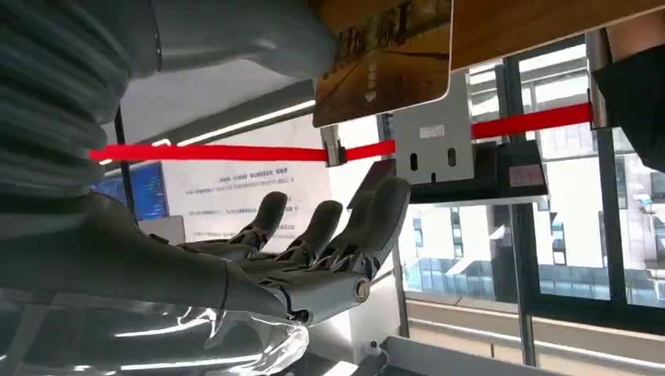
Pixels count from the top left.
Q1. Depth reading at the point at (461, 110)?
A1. 34.2 inches

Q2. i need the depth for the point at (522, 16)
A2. 4.7 inches

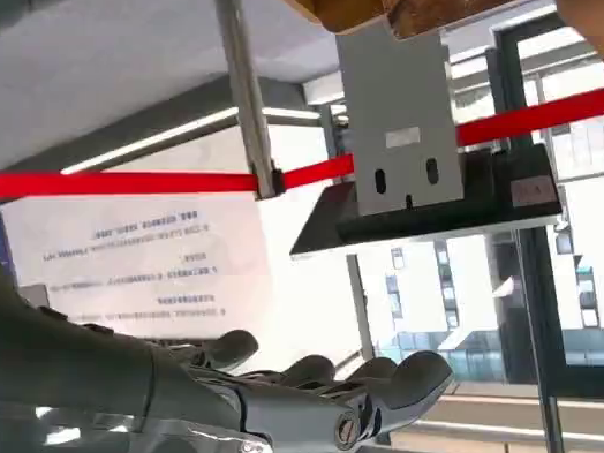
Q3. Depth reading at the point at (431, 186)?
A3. 36.4 inches

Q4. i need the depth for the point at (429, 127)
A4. 36.8 inches

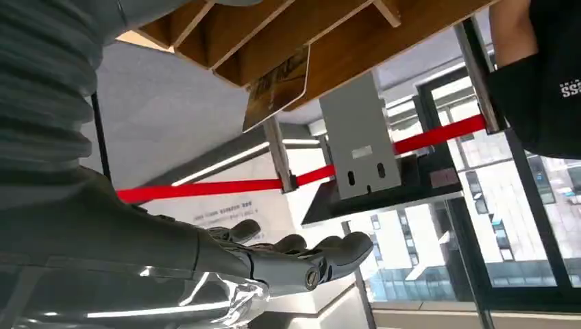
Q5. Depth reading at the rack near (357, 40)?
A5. 6.9 inches

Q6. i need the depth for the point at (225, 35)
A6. 6.9 inches

